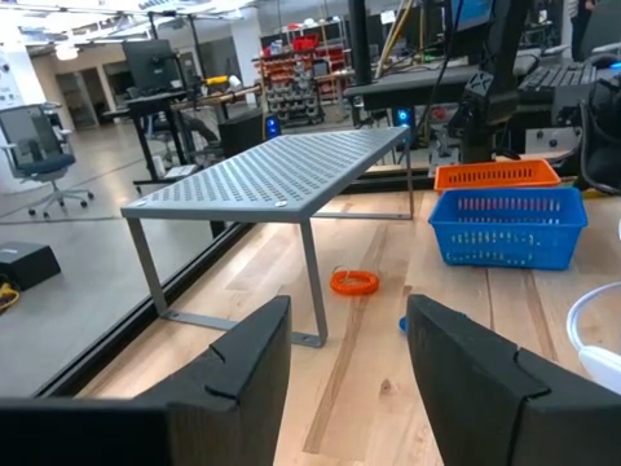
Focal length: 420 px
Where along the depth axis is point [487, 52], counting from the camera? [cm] around 60.7 cm
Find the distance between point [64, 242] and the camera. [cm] around 348.0 cm
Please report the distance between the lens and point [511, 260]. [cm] around 44.0 cm
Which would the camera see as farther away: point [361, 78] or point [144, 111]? point [144, 111]
